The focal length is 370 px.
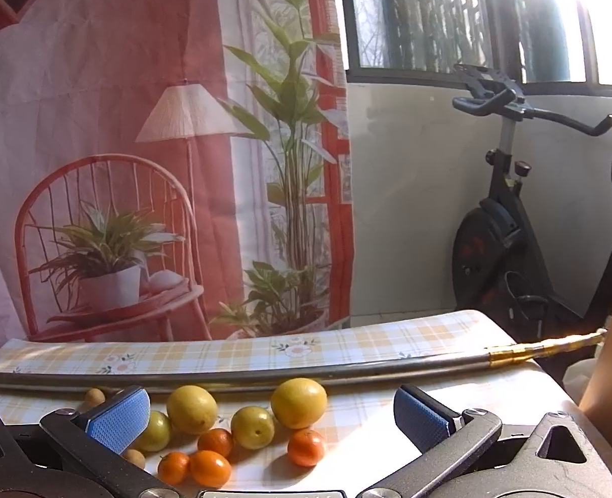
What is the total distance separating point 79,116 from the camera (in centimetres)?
61.8

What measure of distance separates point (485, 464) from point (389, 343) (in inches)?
19.04

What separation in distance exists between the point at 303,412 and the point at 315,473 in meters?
0.07

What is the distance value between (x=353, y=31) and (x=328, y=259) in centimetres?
103.1

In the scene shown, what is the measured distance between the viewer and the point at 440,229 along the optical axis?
1507 millimetres

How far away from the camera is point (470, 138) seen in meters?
1.42

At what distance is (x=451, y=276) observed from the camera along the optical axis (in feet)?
5.11

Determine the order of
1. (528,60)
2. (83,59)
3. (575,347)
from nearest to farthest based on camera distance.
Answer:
(575,347) < (83,59) < (528,60)

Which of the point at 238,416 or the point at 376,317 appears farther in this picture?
the point at 376,317

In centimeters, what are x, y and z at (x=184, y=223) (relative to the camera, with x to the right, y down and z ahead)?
(-27.1, -6.1, 82.0)

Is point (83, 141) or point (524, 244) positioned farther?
point (524, 244)

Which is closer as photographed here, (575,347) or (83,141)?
(575,347)

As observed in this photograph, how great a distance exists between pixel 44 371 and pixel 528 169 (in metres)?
1.26

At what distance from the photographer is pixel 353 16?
4.599ft

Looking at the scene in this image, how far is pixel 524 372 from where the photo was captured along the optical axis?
44.0 centimetres

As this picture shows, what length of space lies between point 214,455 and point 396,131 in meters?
1.36

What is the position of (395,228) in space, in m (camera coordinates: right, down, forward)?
(0.361, -0.088, 1.490)

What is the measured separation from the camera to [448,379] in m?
0.44

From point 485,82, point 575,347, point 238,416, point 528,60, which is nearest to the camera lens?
point 238,416

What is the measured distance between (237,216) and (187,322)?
283 millimetres

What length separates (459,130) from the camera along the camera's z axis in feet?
4.63

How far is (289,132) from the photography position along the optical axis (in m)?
0.94

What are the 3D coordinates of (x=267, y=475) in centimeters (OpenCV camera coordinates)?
(-3.4, 21.7, 31.6)
